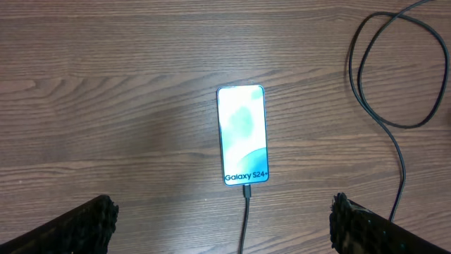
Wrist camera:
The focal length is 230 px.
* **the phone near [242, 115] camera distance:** 36.7 centimetres.
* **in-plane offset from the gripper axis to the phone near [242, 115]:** Right 2.6 centimetres, down 7.2 centimetres.
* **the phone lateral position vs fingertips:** Right 2.6 centimetres.
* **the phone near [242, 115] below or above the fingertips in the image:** Above.
